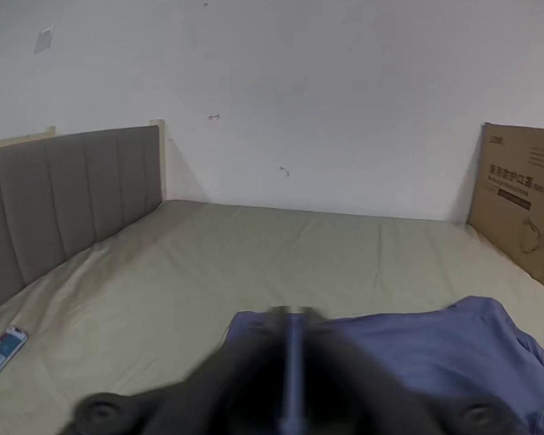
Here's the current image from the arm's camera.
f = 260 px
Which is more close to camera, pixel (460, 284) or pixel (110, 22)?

pixel (460, 284)

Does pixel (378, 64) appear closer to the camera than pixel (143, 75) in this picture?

yes

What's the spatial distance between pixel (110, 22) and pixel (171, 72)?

55.7 cm

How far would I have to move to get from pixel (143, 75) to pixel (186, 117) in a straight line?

33.7 cm

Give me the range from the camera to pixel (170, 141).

116.9 cm

